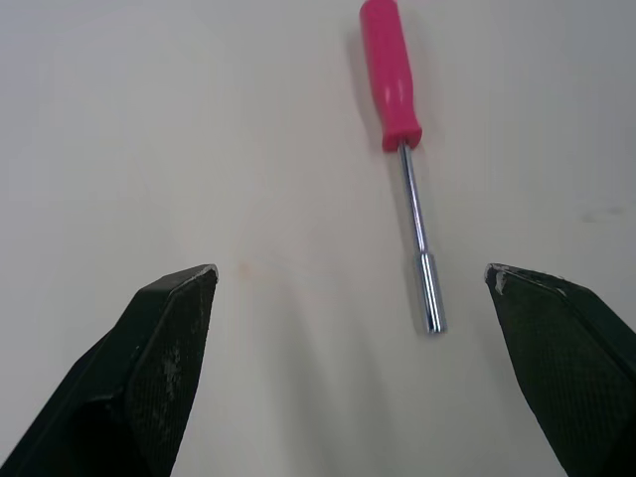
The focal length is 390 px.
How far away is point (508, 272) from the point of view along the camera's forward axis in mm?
90

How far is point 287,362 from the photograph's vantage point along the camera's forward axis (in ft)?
0.518

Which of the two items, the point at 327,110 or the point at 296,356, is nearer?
the point at 296,356

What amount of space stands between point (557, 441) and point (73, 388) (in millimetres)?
84

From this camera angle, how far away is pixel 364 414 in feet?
0.497

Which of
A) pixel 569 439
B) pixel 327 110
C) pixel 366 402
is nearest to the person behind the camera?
pixel 569 439

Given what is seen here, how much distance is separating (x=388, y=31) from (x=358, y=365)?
0.156 meters

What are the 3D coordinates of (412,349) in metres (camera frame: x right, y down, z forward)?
(0.037, 0.044, 0.158)

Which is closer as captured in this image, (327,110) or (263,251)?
(263,251)

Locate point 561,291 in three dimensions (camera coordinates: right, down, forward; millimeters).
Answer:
(46, 10, 74)

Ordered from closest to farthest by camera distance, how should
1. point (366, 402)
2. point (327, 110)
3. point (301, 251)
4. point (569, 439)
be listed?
point (569, 439)
point (366, 402)
point (301, 251)
point (327, 110)

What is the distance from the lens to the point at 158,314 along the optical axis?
0.067 m

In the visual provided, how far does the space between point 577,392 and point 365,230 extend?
0.378 feet

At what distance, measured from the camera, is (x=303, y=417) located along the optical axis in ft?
0.495

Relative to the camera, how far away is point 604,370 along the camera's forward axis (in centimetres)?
6.1

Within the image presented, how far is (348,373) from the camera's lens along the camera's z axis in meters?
0.156

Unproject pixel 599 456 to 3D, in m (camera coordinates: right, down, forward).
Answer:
(0.045, 0.035, 0.063)

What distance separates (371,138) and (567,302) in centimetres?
13.6

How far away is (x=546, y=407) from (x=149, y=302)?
0.256 feet

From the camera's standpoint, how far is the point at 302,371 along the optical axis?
0.514 ft

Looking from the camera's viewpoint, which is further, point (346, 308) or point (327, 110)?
point (327, 110)

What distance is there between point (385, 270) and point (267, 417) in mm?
75

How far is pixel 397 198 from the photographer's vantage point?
0.180 meters
